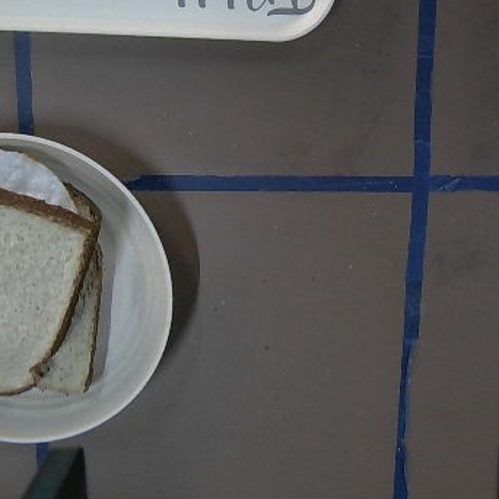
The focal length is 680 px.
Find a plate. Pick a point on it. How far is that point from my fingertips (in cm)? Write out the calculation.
Where the fingertips would meet: pixel (287, 458), depth ≈ 16.0 cm
Plate: pixel (136, 272), depth ≈ 42.9 cm
Forward = object depth - fingertip depth = 42.9 - 16.0 = 26.9 cm
Right of the fingertips ≈ -7.6 cm
Down from the fingertips ≈ -2.1 cm
Straight-line distance = √(forward² + right² + down²) = √(26.9² + (-7.6)² + (-2.1)²) = 28.0 cm
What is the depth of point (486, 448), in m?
0.445
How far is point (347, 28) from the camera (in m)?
0.401
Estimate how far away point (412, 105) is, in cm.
40.7
